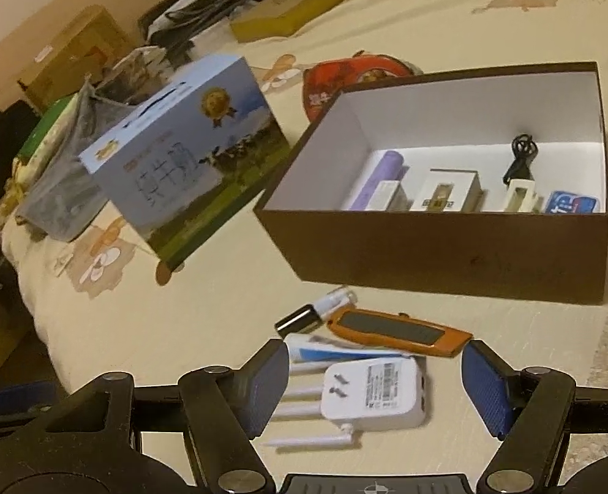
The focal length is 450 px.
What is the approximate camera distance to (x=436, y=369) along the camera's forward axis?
401 millimetres

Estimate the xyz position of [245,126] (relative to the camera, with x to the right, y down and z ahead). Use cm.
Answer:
(-9.1, -18.1, 67.6)

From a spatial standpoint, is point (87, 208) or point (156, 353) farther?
point (87, 208)

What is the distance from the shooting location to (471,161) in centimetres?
56.5

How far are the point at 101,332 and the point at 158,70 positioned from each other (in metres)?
1.059

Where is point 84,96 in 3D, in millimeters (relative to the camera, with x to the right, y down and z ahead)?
(-694, -454, 1255)

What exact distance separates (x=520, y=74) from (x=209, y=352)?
502 millimetres

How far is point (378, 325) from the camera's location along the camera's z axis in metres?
0.444

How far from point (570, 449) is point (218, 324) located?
1.398 feet

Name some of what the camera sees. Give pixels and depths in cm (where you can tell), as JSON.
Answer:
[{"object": "orange utility knife", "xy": [401, 329], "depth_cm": 42.8}, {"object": "brown open box", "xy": [438, 258], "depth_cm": 40.9}, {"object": "black cable", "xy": [523, 157]}, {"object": "white router", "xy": [376, 395], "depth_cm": 37.5}]

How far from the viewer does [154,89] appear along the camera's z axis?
1373mm

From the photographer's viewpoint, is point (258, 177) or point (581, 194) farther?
point (258, 177)

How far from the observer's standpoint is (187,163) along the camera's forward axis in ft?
2.122

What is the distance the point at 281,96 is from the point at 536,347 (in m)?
0.774

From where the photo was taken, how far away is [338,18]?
117.6 centimetres

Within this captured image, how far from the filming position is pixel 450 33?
0.861 metres

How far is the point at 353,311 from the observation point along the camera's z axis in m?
0.468
